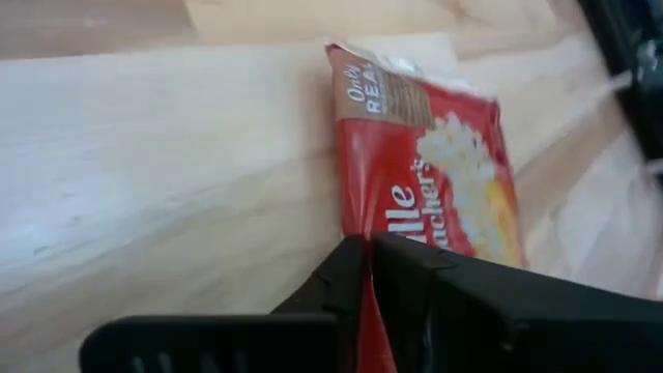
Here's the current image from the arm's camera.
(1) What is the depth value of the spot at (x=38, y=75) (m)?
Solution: Looks like 0.09 meters.
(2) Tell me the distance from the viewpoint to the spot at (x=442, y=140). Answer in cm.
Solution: That's 14 centimeters.
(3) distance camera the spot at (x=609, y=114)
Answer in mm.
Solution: Its depth is about 388 millimeters.
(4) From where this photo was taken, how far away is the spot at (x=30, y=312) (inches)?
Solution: It's roughly 3 inches from the lens.
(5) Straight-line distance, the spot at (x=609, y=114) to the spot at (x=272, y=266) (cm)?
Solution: Straight line: 45 centimeters.
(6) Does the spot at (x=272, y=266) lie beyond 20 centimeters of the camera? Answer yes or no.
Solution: no
